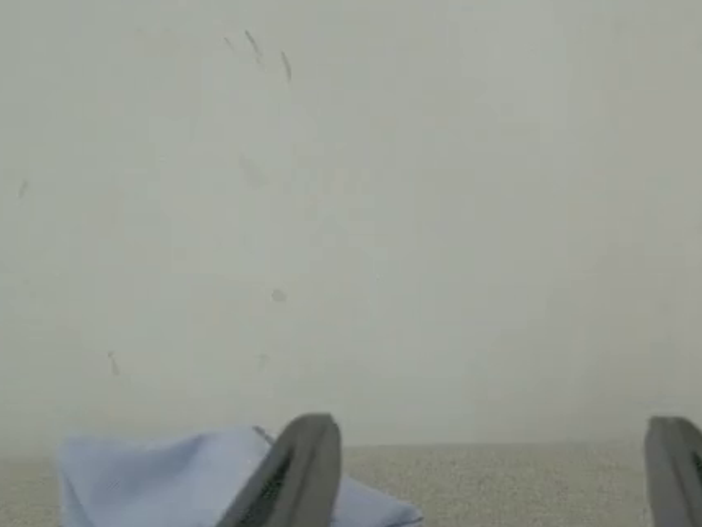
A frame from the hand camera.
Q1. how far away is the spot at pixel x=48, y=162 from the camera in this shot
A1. 56.1 cm or so.

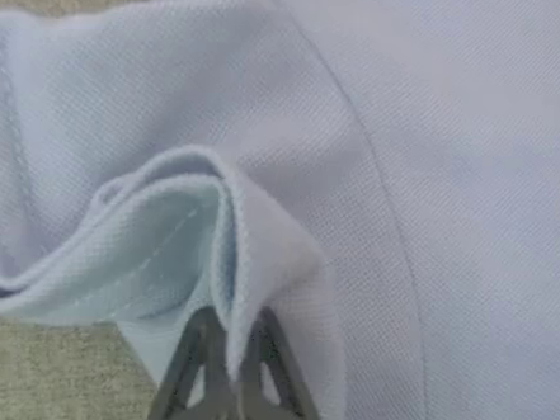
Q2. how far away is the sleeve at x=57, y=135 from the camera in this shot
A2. 11.5 cm or so.

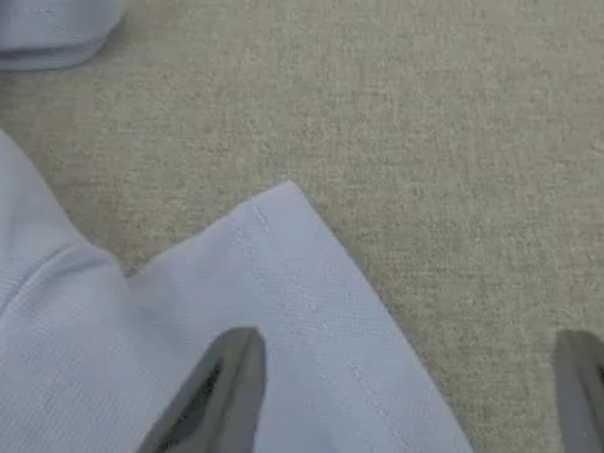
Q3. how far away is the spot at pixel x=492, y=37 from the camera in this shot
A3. 26.3 cm or so.

